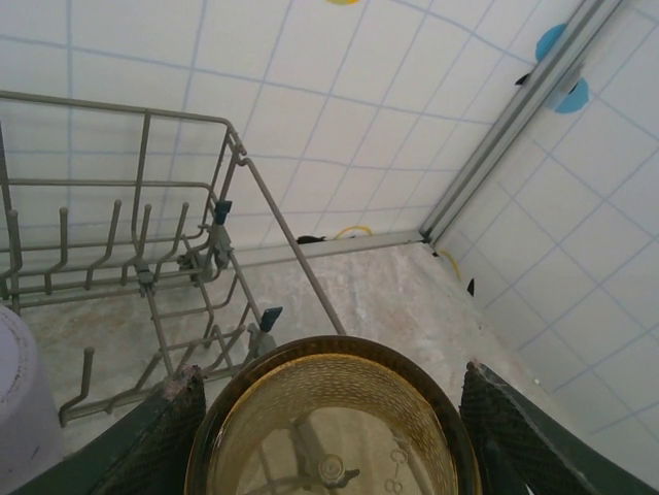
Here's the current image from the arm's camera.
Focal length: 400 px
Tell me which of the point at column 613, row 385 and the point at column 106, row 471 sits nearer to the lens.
point at column 106, row 471
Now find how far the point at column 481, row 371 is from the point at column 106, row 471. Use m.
0.072
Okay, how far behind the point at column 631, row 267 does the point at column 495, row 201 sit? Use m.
0.127
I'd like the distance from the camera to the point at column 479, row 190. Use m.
0.623
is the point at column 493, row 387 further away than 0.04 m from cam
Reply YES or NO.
YES
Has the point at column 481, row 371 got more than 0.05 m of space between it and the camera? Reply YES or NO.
YES
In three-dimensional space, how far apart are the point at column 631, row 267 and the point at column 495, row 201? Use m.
0.194
